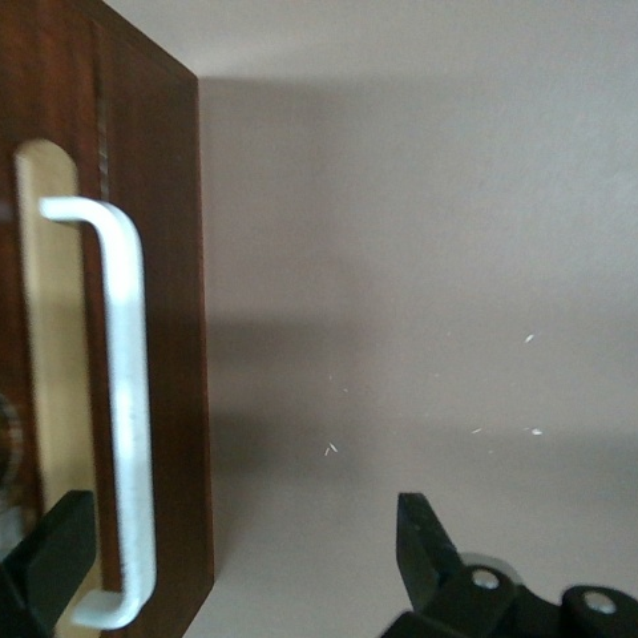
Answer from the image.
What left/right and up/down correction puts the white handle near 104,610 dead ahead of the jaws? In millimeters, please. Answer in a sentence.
For the TCP to aim directly at the white handle near 104,610, the required in-plane correction is 59 millimeters to the left and 54 millimeters down.
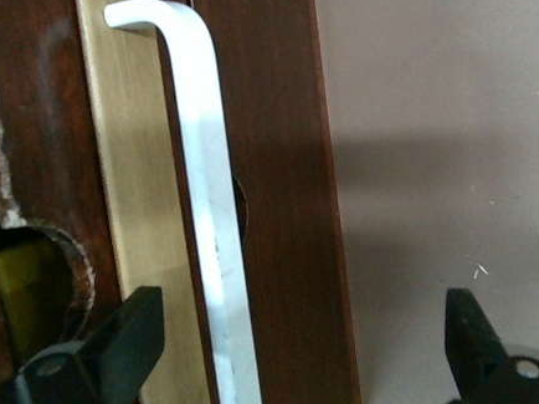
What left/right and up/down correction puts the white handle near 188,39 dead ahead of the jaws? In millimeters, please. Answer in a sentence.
For the TCP to aim directly at the white handle near 188,39, the required in-plane correction is 33 millimeters to the left and 91 millimeters up.
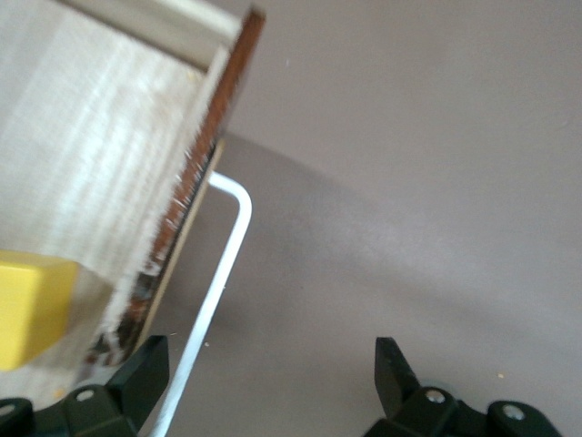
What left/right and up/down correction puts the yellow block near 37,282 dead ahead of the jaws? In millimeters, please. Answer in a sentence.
For the TCP to aim directly at the yellow block near 37,282, the required in-plane correction is 111 millimeters to the left and 33 millimeters up.
